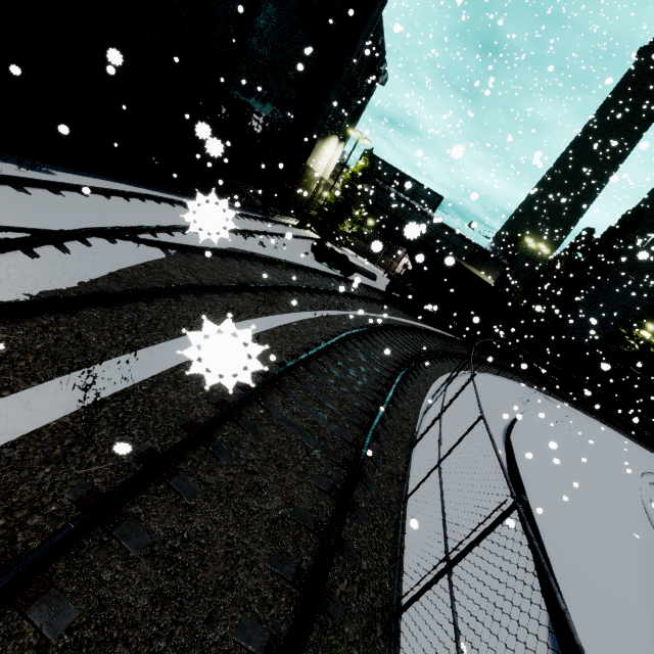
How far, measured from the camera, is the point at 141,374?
191 inches

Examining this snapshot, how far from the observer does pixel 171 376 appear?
5.08 meters

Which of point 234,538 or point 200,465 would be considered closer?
point 234,538

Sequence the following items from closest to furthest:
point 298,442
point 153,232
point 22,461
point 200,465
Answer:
1. point 22,461
2. point 200,465
3. point 298,442
4. point 153,232

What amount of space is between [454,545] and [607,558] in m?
5.01

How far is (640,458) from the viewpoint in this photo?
21.8 meters

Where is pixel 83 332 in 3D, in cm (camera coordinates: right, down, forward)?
(-356, 8, 478)

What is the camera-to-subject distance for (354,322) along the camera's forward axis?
12930 mm

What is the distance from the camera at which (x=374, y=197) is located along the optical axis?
36.6 m

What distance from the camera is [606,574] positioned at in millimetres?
6742

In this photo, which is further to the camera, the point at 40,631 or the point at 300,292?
the point at 300,292

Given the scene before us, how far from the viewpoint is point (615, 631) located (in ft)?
17.7

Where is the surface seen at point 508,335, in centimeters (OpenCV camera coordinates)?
(1609, 77, 2900)

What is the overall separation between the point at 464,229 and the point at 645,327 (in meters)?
21.8

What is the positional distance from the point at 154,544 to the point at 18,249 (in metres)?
5.27

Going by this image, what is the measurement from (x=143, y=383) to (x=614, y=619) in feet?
28.7

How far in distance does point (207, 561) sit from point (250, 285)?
288 inches

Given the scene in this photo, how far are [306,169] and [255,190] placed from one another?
25.9ft

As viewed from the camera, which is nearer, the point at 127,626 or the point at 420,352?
the point at 127,626

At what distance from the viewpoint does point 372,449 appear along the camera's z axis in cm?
612

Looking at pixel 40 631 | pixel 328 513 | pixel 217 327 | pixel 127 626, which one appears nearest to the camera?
pixel 217 327

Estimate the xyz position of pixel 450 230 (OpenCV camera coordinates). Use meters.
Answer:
(13.39, -10.50, 35.56)

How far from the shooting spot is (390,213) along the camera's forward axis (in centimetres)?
3647
